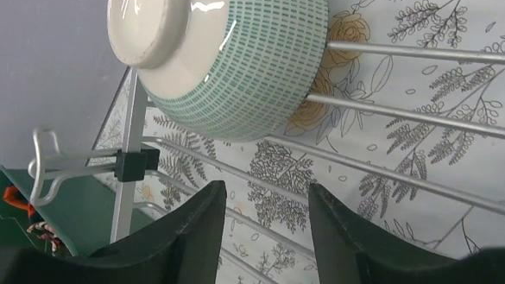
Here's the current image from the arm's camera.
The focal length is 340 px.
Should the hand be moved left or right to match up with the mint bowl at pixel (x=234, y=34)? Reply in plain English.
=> In the photo, the mint bowl is found to the left of the gripper.
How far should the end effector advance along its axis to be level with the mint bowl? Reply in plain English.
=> Looking down the gripper's axis, the fingertips are behind the mint bowl by 3.2 cm.
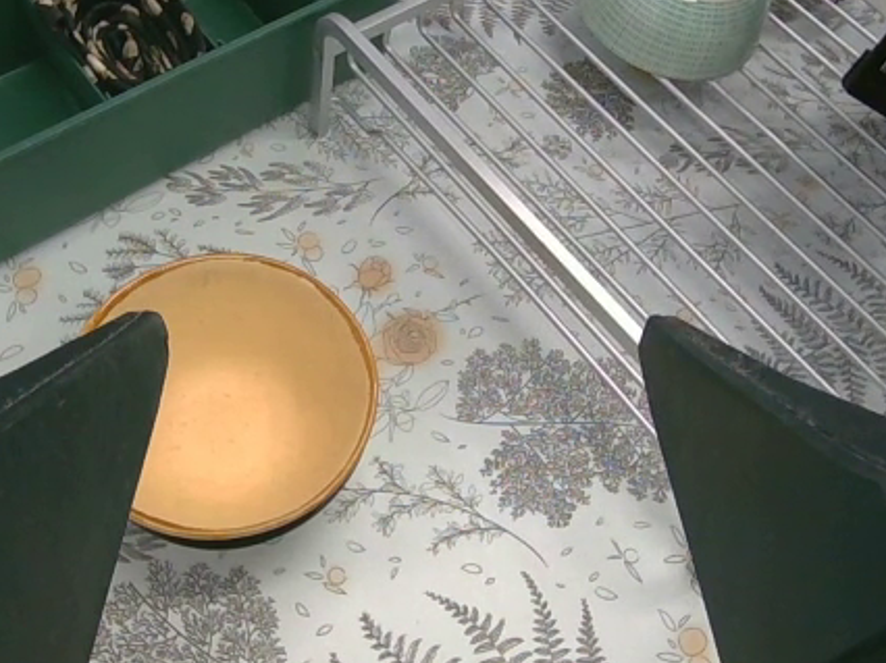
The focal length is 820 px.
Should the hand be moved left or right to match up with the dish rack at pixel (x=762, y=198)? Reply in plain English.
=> In the photo, the dish rack at pixel (x=762, y=198) is found to the right of the gripper.
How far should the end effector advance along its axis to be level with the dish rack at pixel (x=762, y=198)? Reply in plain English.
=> Looking down the gripper's axis, the fingertips are behind the dish rack at pixel (x=762, y=198) by 23.8 cm.
